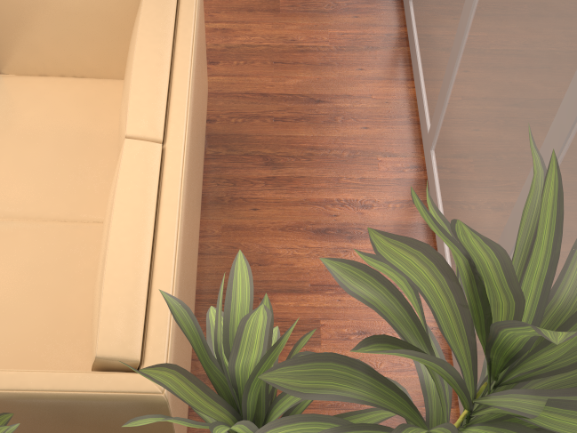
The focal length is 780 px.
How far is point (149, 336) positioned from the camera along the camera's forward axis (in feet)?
6.94

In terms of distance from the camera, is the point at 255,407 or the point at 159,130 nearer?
the point at 255,407

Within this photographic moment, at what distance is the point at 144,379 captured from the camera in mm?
2035

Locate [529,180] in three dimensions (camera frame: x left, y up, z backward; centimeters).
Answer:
(-67, 10, -225)

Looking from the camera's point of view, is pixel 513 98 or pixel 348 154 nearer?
pixel 513 98

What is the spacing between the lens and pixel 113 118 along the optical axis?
10.4ft

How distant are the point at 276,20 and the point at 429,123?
111 centimetres

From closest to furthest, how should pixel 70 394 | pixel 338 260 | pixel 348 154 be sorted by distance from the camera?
pixel 338 260 → pixel 70 394 → pixel 348 154

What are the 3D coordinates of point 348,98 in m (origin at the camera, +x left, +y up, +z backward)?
(-0.29, 0.56, -3.89)

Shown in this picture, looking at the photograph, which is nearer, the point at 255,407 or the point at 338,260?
the point at 338,260

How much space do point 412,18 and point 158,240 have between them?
2.28 meters

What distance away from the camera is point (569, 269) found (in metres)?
1.11

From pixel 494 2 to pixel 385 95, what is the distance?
124 centimetres

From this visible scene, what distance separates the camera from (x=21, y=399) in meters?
2.01

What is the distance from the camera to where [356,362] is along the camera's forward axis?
1088mm

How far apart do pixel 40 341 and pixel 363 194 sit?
5.25ft

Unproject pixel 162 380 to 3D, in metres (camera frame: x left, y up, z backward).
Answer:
(0.22, -0.29, -1.36)

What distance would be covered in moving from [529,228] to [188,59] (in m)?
1.98

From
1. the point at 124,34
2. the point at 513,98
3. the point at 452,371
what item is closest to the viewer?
the point at 452,371

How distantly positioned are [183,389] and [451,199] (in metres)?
1.99

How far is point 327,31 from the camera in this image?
4187 mm

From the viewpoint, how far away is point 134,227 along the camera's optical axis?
2308mm

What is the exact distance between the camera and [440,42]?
3.45 meters
